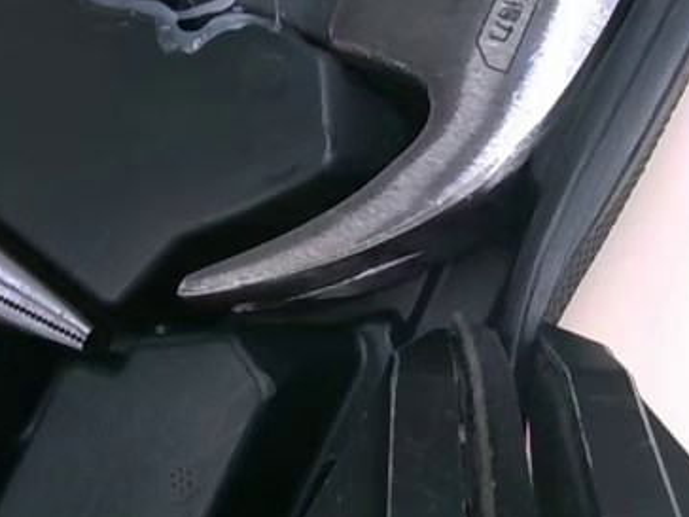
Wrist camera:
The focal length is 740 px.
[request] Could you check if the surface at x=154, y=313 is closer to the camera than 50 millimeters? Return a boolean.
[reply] False
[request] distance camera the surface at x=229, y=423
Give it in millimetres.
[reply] Looks like 96 millimeters.
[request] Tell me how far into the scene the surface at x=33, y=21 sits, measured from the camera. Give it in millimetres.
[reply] 131 millimeters, roughly.
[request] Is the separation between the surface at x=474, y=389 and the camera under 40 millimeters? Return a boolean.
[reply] False
